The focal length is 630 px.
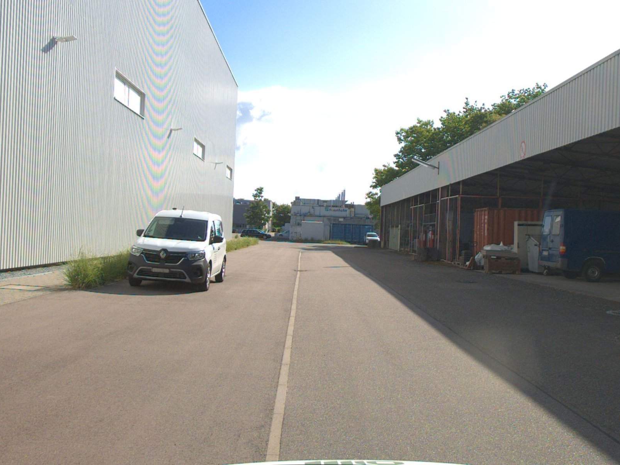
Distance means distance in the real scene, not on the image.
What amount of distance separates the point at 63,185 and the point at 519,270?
53.2 ft

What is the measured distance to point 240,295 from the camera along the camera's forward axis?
14.1 metres

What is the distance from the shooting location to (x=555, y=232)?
22067 mm

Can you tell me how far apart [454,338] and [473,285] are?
9516 millimetres

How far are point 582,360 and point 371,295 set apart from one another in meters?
7.64

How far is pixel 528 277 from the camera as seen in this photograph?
71.1ft

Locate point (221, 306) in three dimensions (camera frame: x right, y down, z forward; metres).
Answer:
(-1.71, 1.35, 12.11)

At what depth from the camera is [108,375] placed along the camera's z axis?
6.33 meters

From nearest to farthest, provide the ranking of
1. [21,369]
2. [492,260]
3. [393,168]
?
[21,369], [492,260], [393,168]

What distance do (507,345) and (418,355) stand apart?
149 centimetres

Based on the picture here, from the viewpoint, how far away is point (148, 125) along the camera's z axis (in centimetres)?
2739

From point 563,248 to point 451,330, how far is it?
12047mm

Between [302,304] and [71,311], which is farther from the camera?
[302,304]

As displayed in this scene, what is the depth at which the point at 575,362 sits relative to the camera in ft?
24.0

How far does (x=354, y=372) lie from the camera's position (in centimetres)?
695

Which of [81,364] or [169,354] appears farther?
[169,354]

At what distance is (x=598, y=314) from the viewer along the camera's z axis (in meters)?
11.9

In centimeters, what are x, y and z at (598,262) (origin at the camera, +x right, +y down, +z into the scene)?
(948, 92, 2038)

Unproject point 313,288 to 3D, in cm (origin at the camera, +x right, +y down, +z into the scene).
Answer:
(9, 144, 1693)

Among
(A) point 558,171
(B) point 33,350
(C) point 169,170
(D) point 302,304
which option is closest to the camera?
(B) point 33,350

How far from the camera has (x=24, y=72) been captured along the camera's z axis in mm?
15392

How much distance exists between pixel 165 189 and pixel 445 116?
46178 mm

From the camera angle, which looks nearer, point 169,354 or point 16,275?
point 169,354
